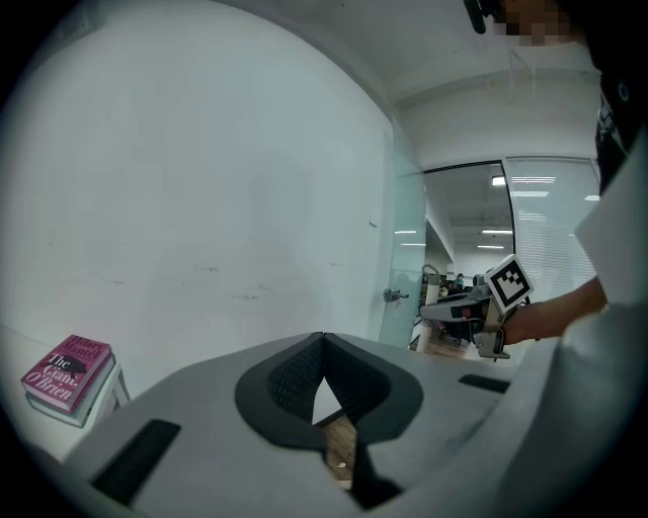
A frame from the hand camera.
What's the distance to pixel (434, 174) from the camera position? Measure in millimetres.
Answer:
It's roughly 1483 millimetres from the lens.
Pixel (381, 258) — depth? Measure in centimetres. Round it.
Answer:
About 100 centimetres.
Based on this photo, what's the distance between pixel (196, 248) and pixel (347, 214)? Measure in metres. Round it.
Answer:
Estimated: 0.65 metres.
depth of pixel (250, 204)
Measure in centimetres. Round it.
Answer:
The depth is 45 centimetres.
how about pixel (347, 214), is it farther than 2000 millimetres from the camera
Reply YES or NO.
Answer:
NO
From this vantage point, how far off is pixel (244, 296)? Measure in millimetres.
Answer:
Approximately 454 millimetres.
